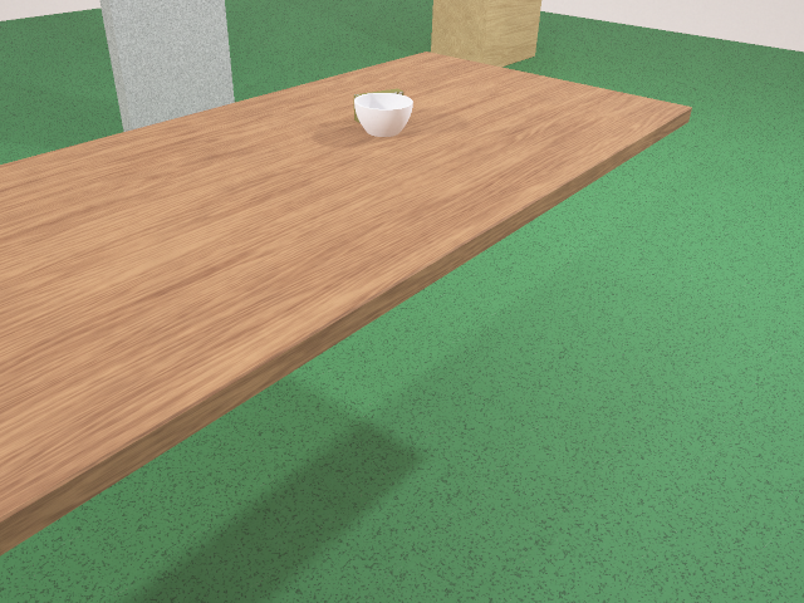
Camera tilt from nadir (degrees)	58°
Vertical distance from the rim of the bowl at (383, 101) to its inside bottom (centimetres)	4.6 cm
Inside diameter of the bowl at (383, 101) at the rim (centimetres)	8.5 cm
